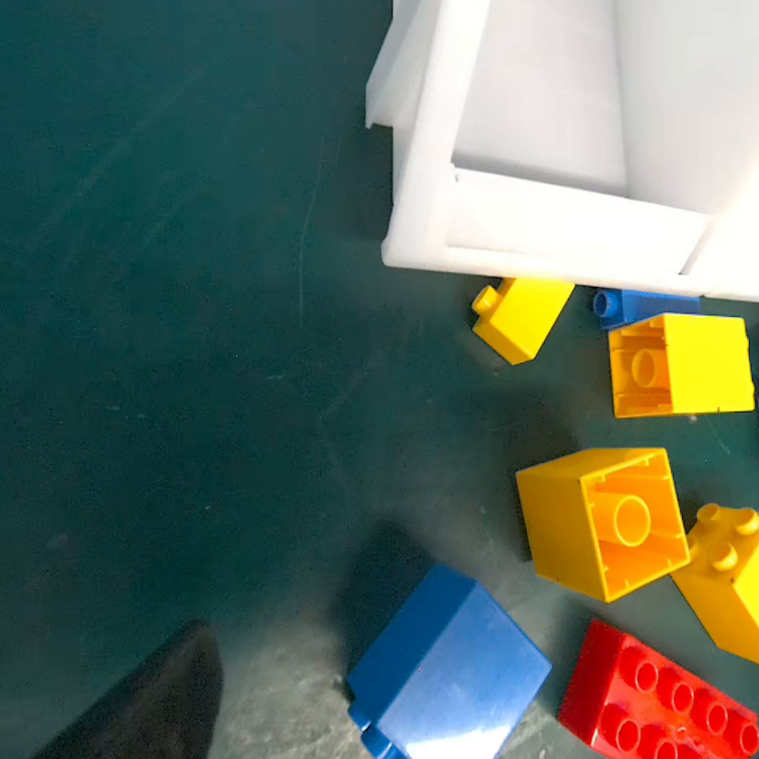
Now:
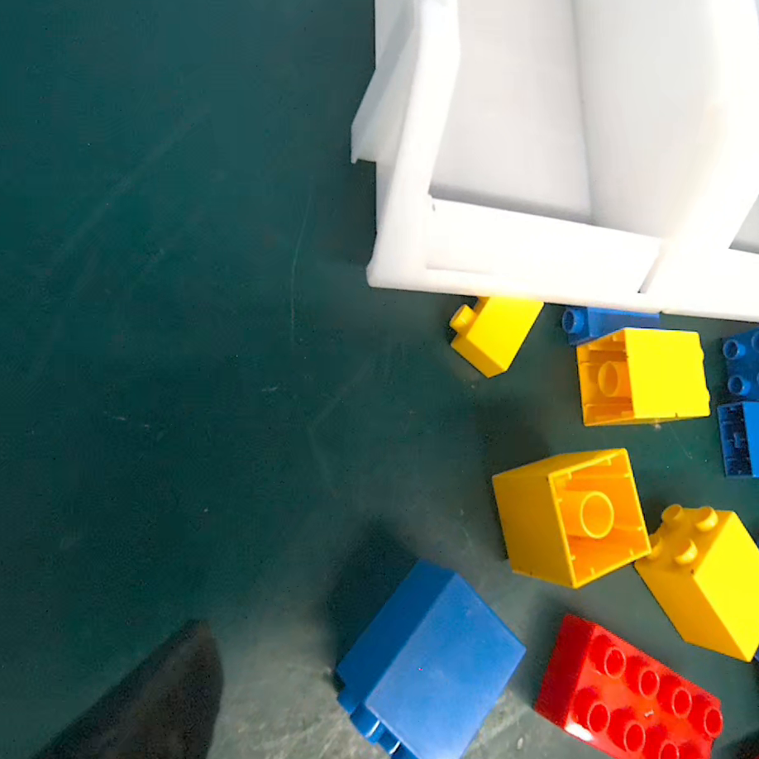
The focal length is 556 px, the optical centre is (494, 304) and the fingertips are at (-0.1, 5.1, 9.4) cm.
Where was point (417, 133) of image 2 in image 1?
[439, 91]
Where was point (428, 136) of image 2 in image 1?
[452, 94]
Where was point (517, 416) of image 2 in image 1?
[543, 407]
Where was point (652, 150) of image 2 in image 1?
[700, 114]
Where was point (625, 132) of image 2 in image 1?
[668, 95]
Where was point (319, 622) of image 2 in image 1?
[329, 628]
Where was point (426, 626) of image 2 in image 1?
[445, 640]
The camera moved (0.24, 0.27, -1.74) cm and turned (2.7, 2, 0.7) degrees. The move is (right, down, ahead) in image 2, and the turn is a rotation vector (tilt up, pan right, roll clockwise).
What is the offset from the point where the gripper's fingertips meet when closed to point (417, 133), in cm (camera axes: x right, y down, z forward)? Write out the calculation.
Same point in image 1: (439, 91)
Lens distortion: small
Corrected for the turn = (439, 91) rotated by (-2.7, -2, -0.7) degrees = (418, 121)
Parallax in y = 121 - 133 = -12 px
Pixels from centre = 121 - 304 = -183 px
Depth = (focal length × move down - pixels from centre × move ahead) / parallax = (556 × 0.27 - (-183) × (-1.74)) / (-12) = (150.12 - 318.42) / (-12) = -168.3 / (-12) = 14.0 cm
Right of the camera ≈ -1.9 cm
Down from the camera ≈ -4.0 cm
From the fingertips = (right, down, depth) - fingertips = (-1.9, -4.0, 14.0) - (-0.1, 5.1, 9.4) = (-1.8, -9.1, 4.6) cm
Between the fingers? no
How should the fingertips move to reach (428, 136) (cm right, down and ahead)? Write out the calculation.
Same point in image 1: (452, 94)
Lens distortion: small, but non-square pixels can throw off triangulation
Depth ≈ 14.5 cm
Right of the camera ≈ -1.7 cm
Down from the camera ≈ -4.1 cm
From the fingertips = (right, down, depth) - fingertips = (-1.7, -4.1, 14.5) - (-0.1, 5.1, 9.4) = (-1.6, -9.2, 5.1) cm
Between the fingers? no
